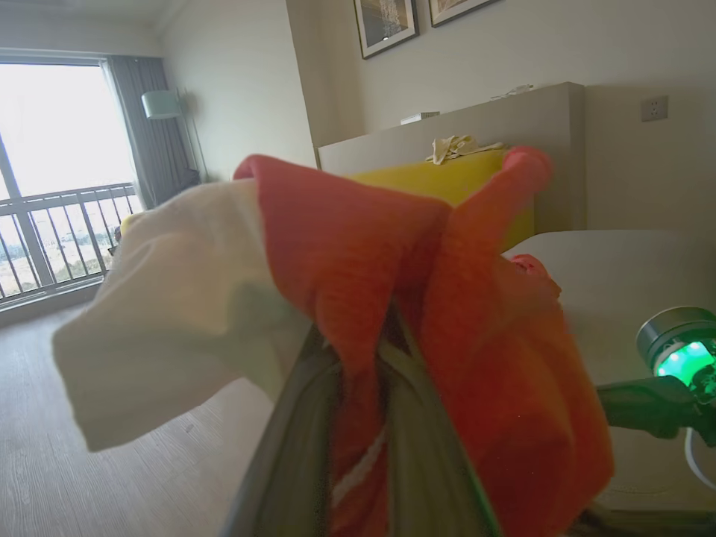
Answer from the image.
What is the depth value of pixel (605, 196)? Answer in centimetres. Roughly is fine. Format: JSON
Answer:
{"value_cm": 158}
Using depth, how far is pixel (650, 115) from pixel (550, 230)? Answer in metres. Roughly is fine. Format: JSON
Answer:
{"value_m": 0.62}
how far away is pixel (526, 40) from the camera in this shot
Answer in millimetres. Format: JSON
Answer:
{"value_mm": 1664}
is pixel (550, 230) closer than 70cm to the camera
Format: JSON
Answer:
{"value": false}
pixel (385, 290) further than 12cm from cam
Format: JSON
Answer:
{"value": false}
